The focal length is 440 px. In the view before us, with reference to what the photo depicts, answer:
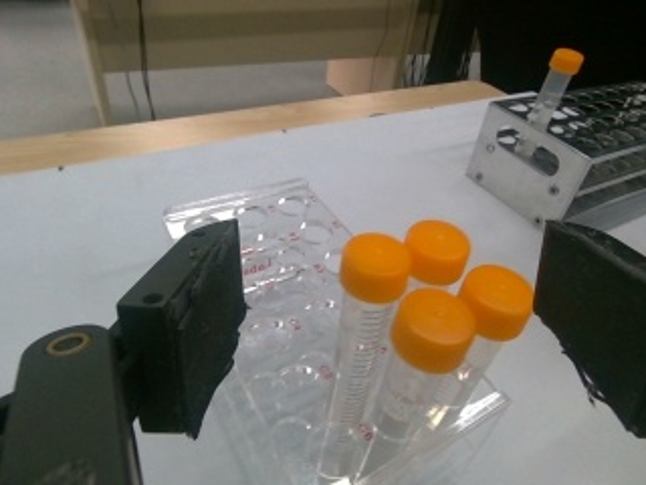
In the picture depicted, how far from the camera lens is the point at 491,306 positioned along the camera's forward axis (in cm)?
11.7

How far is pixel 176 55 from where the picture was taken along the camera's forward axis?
1.45m

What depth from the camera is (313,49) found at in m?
1.64

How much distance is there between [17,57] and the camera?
2.32 metres

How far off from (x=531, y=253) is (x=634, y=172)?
5.08 inches

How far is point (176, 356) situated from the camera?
0.226 ft

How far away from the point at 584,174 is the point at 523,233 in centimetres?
6.3

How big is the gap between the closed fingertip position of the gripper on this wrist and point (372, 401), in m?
0.06

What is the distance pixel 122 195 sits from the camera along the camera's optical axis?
34.1 cm

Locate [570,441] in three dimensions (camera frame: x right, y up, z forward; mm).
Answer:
(126, -102, 216)

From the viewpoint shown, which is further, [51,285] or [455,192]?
[455,192]

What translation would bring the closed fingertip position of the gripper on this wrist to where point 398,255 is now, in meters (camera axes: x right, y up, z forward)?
(0.007, -0.002, 0.018)

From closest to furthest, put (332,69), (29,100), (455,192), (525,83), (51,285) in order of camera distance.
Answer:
1. (51,285)
2. (455,192)
3. (525,83)
4. (29,100)
5. (332,69)

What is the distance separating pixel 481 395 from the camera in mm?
153

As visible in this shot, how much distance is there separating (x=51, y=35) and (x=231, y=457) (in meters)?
3.15

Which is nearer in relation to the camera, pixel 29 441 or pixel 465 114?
pixel 29 441

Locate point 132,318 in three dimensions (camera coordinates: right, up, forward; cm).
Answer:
(-2.8, -1.1, 6.6)

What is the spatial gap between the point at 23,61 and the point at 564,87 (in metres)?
2.71

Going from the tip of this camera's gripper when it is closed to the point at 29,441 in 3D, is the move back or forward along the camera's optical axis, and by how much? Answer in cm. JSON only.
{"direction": "back", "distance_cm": 6.4}

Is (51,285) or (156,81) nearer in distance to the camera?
(51,285)

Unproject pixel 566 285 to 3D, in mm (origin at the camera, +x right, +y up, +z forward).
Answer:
(50, -9, 88)

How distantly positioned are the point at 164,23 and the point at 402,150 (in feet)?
4.09

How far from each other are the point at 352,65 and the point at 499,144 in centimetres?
198.3

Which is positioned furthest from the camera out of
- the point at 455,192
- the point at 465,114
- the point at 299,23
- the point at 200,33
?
the point at 299,23

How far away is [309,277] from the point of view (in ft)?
0.64

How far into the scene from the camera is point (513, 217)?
0.37 metres

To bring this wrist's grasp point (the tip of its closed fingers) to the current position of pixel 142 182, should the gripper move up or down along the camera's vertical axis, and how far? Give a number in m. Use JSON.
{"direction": "up", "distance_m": 0.049}
